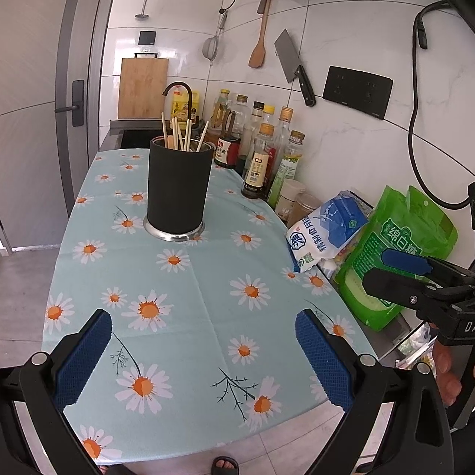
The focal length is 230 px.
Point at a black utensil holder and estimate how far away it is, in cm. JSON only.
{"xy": [177, 193], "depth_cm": 36.2}
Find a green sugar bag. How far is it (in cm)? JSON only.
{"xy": [370, 255], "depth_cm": 31.2}
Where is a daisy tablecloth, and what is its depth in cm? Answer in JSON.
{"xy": [204, 297], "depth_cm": 32.6}
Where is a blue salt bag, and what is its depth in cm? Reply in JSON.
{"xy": [327, 230], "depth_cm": 39.5}
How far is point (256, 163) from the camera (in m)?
0.537
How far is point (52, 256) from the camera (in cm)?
146.6
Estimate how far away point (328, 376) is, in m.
0.073
